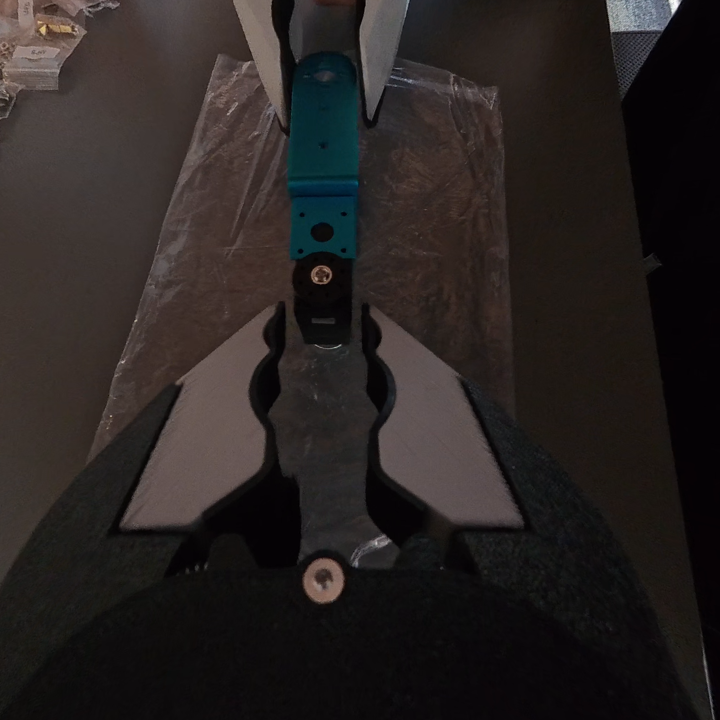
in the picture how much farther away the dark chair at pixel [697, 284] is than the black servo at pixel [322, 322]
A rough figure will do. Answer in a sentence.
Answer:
Relative to the black servo at pixel [322, 322], the dark chair at pixel [697, 284] is further back by 5 cm.
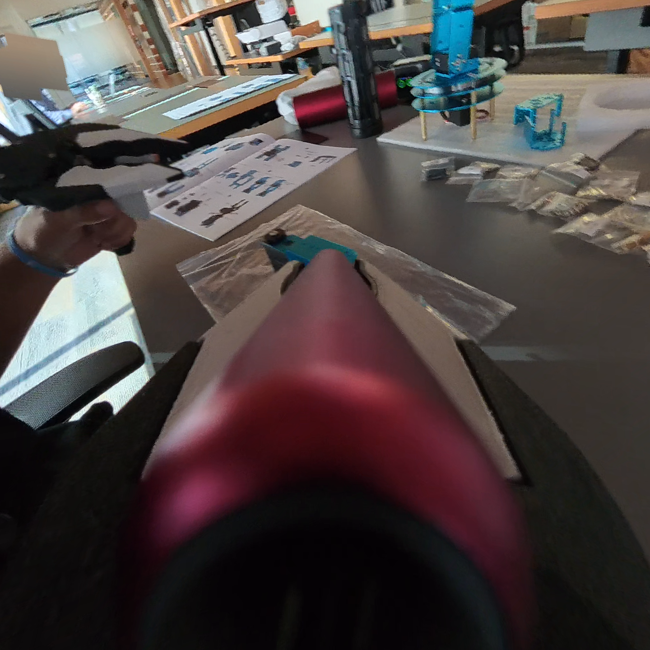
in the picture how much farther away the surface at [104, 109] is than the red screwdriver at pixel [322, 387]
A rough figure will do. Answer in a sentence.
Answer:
Relative to the red screwdriver at pixel [322, 387], the surface at [104, 109] is further back by 207 cm.
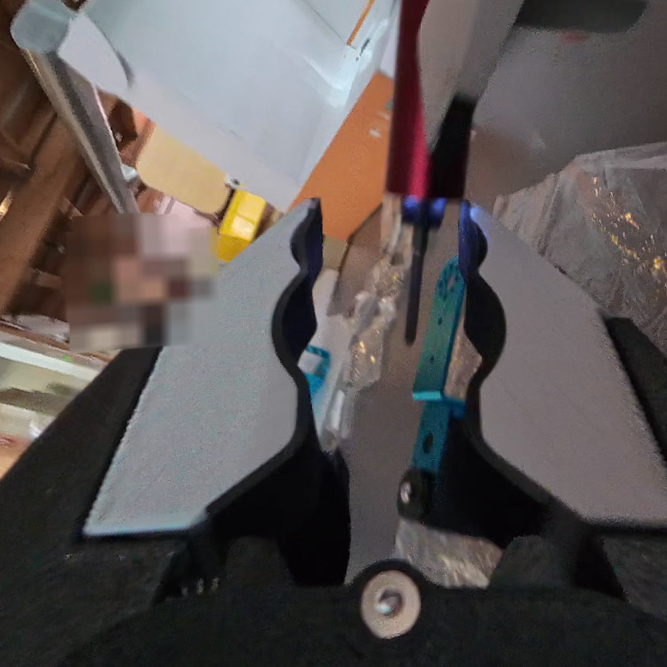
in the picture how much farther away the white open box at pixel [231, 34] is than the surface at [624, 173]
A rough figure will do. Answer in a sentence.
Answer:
Relative to the surface at [624, 173], the white open box at pixel [231, 34] is further back by 39 cm.
